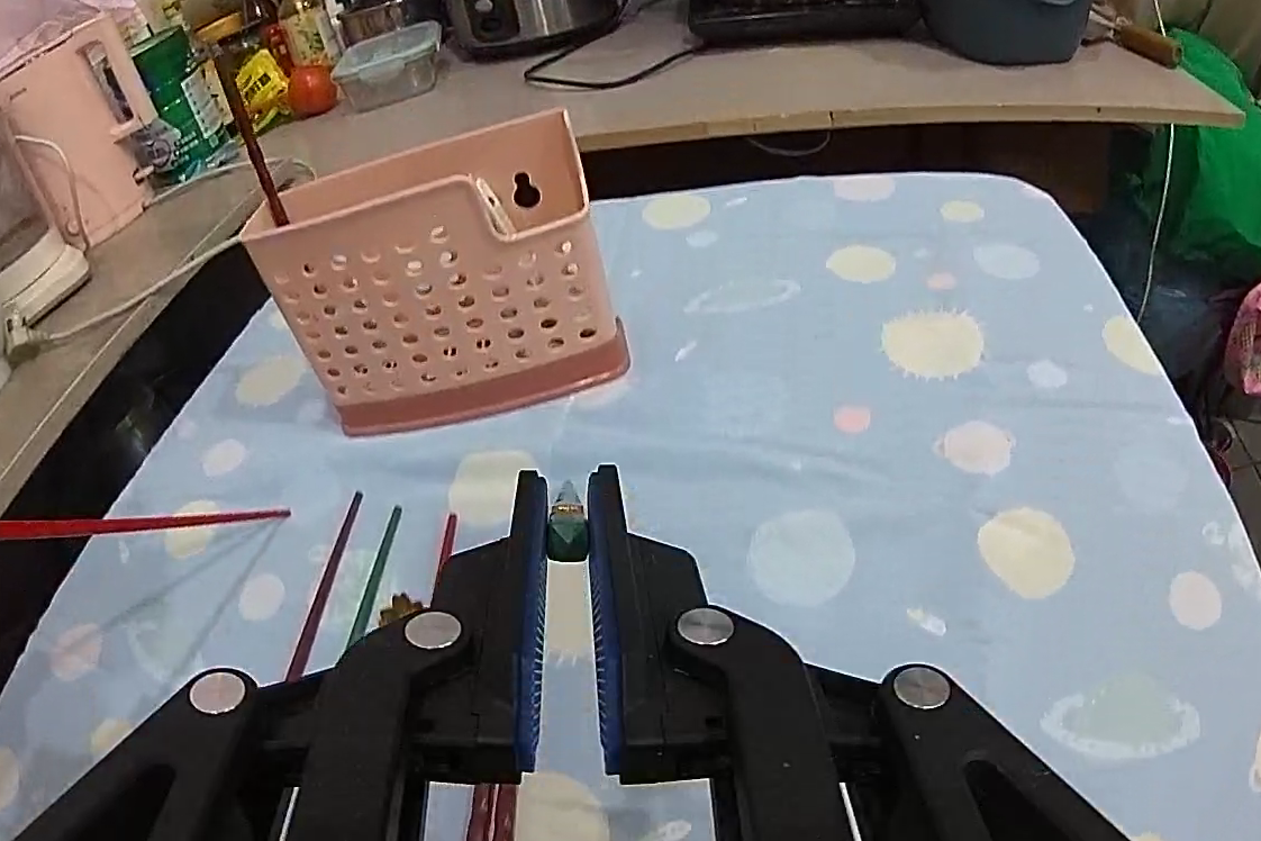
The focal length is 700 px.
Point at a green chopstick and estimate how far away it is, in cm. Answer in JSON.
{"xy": [369, 598], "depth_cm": 31.5}
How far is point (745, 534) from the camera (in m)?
0.296
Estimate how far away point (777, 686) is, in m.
0.063
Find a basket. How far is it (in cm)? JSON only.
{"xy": [425, 314], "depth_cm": 37.1}
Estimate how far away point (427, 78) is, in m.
0.874
